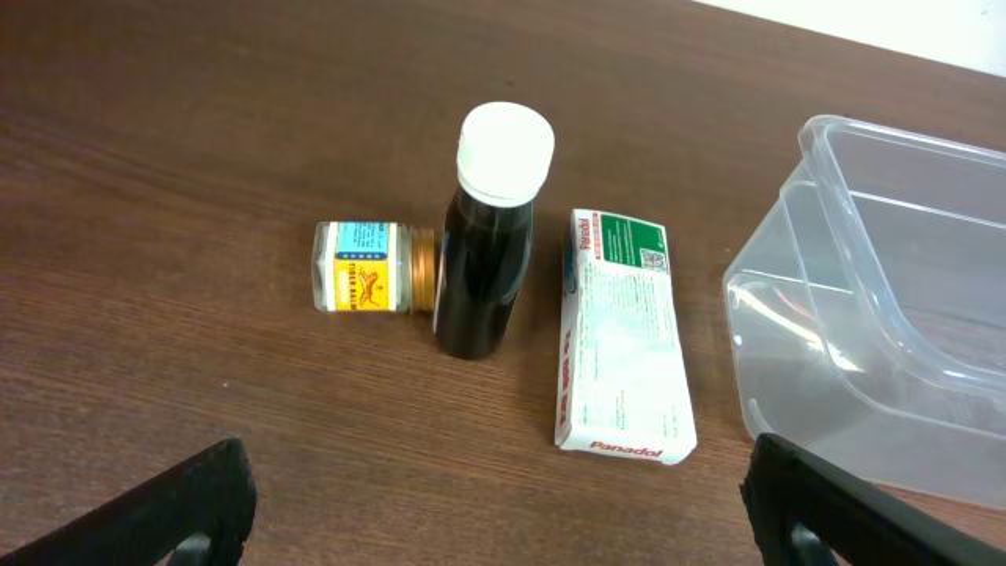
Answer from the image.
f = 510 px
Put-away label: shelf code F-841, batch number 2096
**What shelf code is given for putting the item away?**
F-841

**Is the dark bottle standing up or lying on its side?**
Standing upright

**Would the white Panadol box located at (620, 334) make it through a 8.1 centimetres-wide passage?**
Yes

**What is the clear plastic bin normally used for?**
It is used for holding or storing things.

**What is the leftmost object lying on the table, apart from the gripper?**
It is a small glass jar of Tiger Balm.

